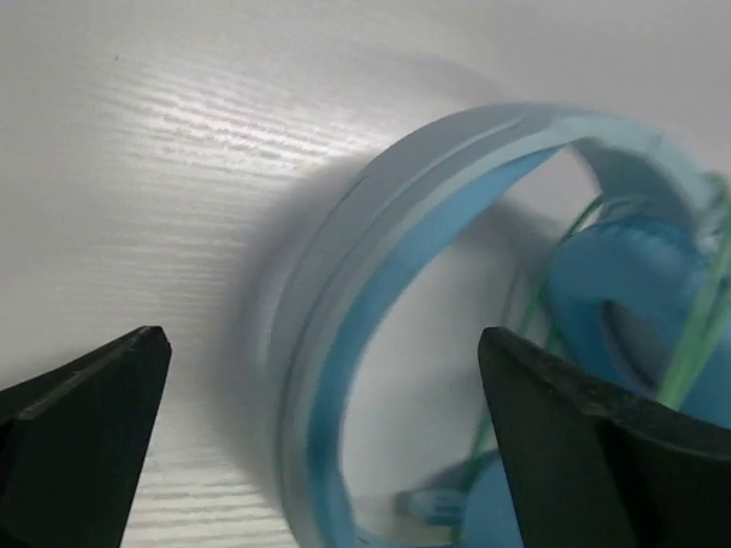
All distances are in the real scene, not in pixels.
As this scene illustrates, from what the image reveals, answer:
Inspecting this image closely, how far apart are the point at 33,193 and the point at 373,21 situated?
133mm

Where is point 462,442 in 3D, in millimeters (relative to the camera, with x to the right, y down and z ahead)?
(40, 70, 232)

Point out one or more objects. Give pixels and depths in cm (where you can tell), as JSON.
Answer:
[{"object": "cable", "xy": [707, 298]}, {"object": "wide headband", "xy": [352, 313], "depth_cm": 12.9}]

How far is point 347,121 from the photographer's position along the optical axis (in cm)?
20.4

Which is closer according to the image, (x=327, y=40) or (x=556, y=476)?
(x=556, y=476)

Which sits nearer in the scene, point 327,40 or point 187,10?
point 187,10

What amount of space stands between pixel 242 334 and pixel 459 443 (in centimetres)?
10.5

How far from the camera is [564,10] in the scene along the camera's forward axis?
0.256 metres

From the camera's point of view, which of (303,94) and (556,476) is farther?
(303,94)

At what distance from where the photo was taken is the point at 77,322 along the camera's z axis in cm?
16.2

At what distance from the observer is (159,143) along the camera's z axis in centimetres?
17.2

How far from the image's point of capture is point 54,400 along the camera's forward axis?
0.299 feet

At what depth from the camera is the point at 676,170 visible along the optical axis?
16.8 centimetres

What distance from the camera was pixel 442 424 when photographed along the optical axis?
227 millimetres

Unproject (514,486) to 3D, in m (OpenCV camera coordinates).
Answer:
(0.033, 0.047, 0.122)

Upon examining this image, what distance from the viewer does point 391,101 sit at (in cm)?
21.3

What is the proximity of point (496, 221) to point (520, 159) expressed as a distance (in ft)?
0.330
